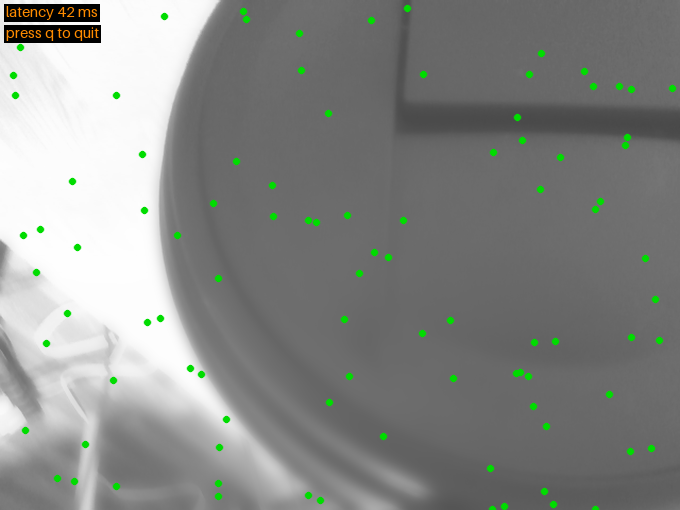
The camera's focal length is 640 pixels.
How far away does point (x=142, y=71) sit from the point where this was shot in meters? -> Approx. 0.362 metres.
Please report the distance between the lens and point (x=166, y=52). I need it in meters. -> Approx. 0.358 metres.
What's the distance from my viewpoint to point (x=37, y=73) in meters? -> Approx. 0.351 metres.
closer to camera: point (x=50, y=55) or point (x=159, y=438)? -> Point (x=50, y=55).
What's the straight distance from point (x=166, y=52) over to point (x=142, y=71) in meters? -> Approx. 0.018 metres.
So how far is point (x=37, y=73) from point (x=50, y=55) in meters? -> Approx. 0.013 metres.
